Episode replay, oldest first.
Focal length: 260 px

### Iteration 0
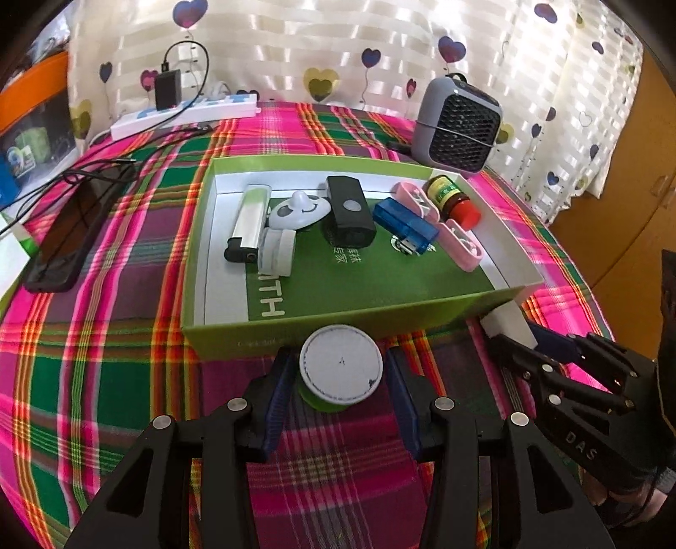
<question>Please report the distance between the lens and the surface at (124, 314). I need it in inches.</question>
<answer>4.6</answer>
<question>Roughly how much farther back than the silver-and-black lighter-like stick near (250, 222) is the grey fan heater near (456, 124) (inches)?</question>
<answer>3.3</answer>
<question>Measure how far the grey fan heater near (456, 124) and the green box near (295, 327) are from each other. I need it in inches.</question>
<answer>11.9</answer>
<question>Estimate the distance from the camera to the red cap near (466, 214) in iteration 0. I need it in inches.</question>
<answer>8.1</answer>
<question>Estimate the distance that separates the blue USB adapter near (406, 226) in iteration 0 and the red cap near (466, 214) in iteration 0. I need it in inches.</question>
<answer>2.7</answer>

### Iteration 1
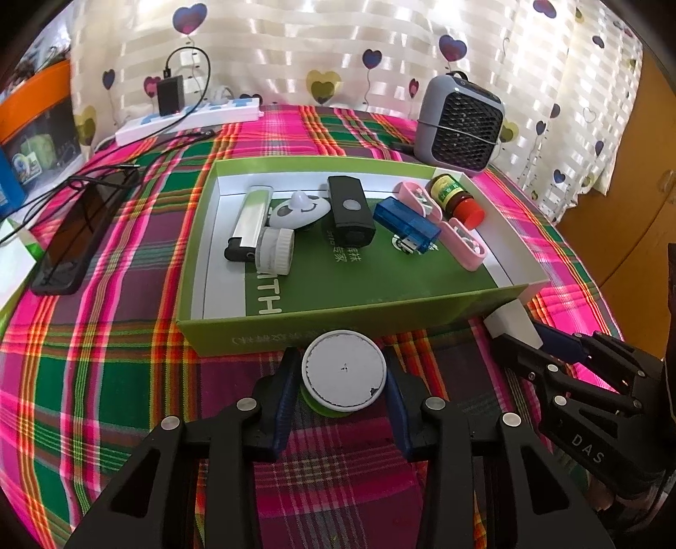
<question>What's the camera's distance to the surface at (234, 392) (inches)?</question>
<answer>4.4</answer>
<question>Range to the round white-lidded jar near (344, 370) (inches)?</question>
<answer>3.8</answer>
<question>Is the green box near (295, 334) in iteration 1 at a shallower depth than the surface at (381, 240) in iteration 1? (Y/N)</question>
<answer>Y</answer>
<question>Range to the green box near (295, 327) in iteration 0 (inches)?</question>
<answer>4.2</answer>
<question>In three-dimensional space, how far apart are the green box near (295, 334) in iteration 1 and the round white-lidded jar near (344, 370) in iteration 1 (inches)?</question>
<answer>1.2</answer>
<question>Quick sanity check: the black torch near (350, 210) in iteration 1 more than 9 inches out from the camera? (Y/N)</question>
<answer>N</answer>
